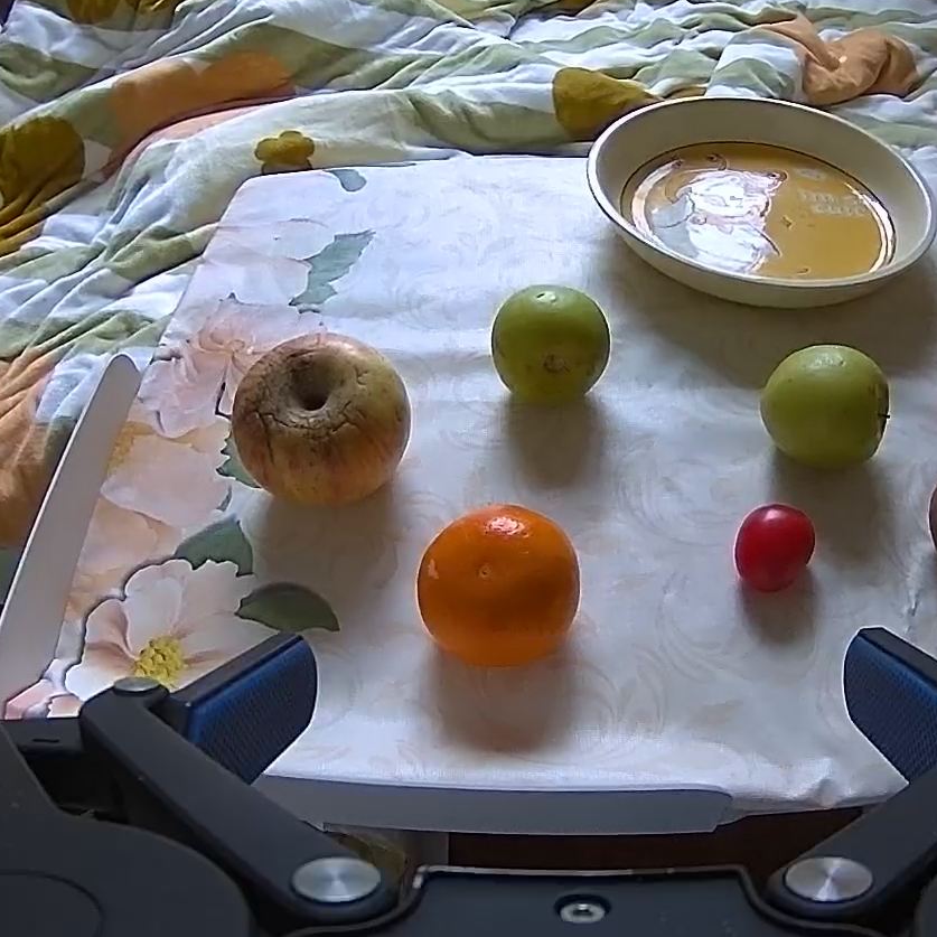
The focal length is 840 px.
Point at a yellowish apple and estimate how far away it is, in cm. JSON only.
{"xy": [320, 421], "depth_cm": 29.4}
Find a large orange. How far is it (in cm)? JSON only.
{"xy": [499, 583], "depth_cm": 26.7}
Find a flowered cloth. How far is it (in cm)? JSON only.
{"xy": [673, 676], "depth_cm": 28.6}
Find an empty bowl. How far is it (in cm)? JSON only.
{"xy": [759, 214], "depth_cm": 45.4}
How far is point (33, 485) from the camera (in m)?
0.597
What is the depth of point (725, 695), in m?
0.282
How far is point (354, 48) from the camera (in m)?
0.924
